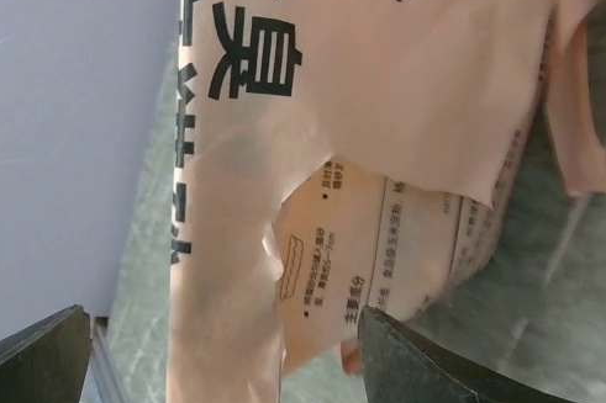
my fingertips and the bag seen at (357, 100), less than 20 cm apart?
yep
